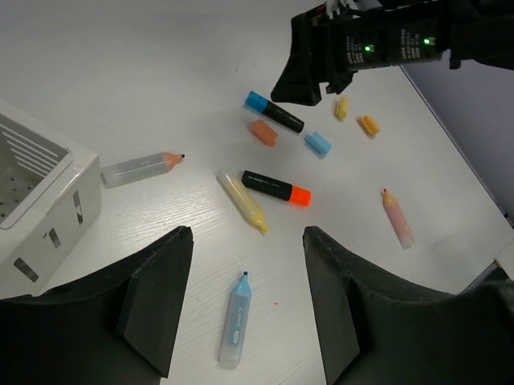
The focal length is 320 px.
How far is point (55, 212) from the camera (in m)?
0.232
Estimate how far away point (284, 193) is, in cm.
45.0
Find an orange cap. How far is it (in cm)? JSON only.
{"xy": [300, 196], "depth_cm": 45.8}
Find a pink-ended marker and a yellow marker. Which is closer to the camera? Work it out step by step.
Pink-ended marker: at (391, 206), depth: about 53.6 cm
Yellow marker: at (249, 208), depth: about 42.2 cm
Depths: 42.2 < 53.6
Answer: yellow marker
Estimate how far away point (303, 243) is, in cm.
44.4
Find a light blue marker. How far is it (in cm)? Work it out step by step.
Pixel: (230, 350)
Edge pixels: (227, 368), (245, 272)
Size in the image = sqrt((245 - 227)^2 + (368 - 272)^2) = 98 px
Real size: about 10.6 cm
Distance from the camera = focal length * real size / size in the image = 320 * 10.6 / 98 = 34.6 cm
